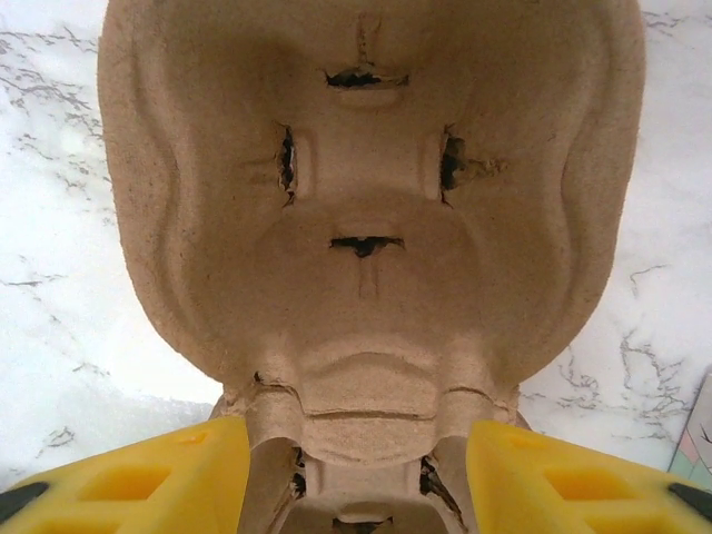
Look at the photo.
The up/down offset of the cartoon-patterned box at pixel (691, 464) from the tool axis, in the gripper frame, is 9 cm down.
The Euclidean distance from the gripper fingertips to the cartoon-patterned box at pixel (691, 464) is 19 cm.
